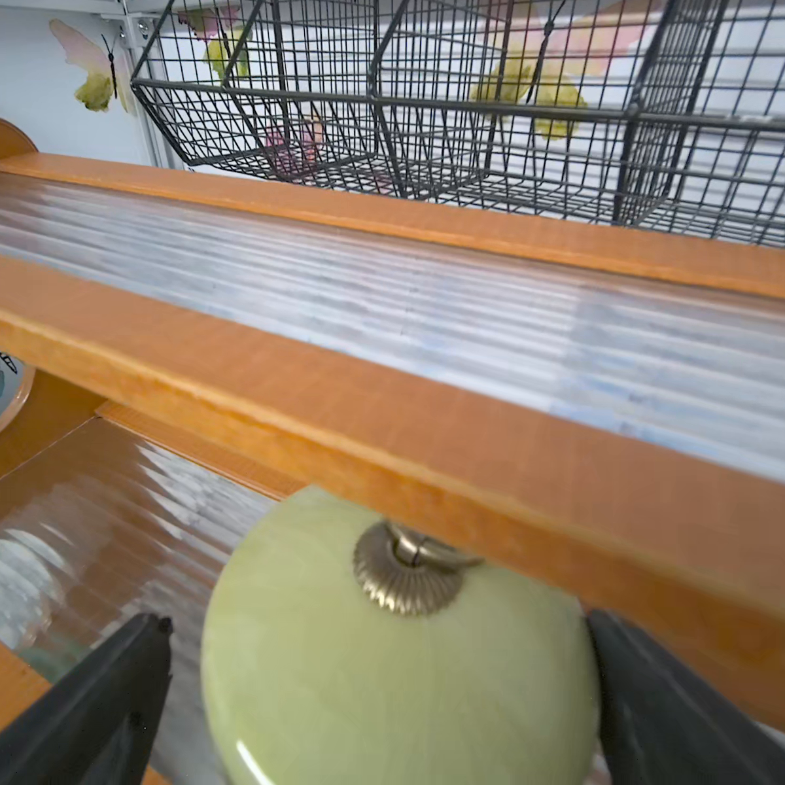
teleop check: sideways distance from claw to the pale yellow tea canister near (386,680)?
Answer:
right by 3 millimetres
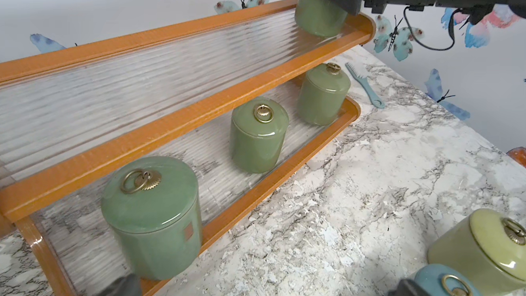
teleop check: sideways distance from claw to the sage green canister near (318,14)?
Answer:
right by 75 millimetres
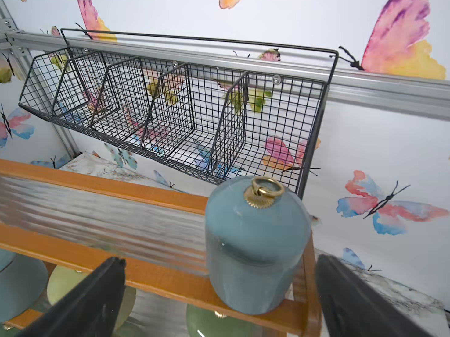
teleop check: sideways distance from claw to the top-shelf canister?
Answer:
right by 26 millimetres
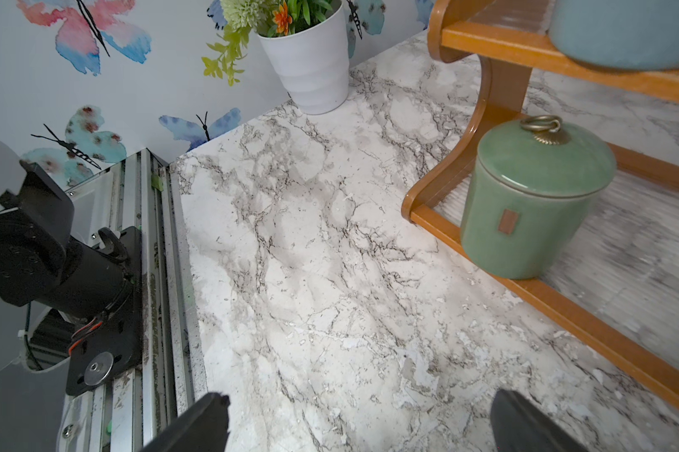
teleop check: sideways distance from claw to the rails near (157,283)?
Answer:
left by 241 millimetres
